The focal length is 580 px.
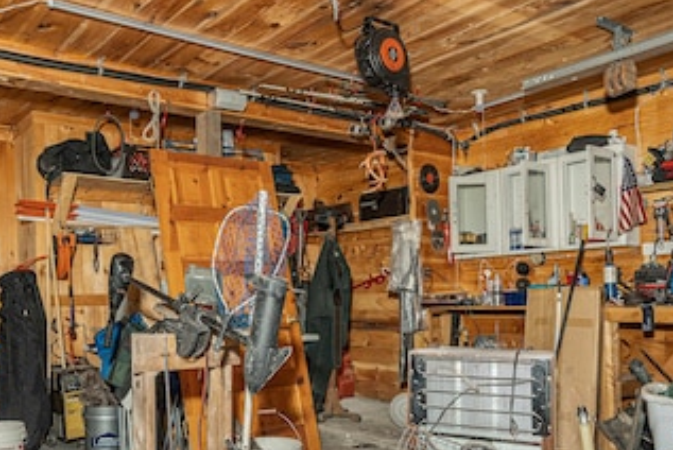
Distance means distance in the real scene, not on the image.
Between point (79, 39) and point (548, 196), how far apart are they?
139 inches

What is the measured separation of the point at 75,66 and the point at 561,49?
2.98m

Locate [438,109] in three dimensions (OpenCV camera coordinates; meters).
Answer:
(0.75, -0.88, 5.03)

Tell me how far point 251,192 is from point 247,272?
6.52 feet

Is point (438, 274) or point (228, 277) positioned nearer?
point (228, 277)

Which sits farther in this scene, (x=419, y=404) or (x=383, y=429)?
(x=383, y=429)

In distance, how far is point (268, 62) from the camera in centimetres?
373

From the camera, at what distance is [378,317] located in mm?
5858

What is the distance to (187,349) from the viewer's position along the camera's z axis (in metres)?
2.15

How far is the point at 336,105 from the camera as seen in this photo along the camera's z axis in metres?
4.60

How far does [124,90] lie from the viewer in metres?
3.63

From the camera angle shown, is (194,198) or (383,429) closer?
(194,198)

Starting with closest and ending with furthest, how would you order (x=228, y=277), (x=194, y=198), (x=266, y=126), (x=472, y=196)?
(x=228, y=277) → (x=194, y=198) → (x=266, y=126) → (x=472, y=196)

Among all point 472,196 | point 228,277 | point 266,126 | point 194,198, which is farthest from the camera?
point 472,196

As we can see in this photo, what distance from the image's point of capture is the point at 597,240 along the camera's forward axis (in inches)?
180

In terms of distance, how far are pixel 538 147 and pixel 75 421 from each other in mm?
4307

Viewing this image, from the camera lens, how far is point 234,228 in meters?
2.23

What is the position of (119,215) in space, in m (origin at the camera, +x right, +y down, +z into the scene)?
(-1.81, -0.08, 4.63)

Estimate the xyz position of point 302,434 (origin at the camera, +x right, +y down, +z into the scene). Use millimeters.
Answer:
(-238, 1420, 3822)

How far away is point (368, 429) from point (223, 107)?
110 inches

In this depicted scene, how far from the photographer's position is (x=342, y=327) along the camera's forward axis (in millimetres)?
5228

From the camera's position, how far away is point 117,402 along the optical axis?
3.71 m

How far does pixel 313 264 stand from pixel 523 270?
2.21 meters
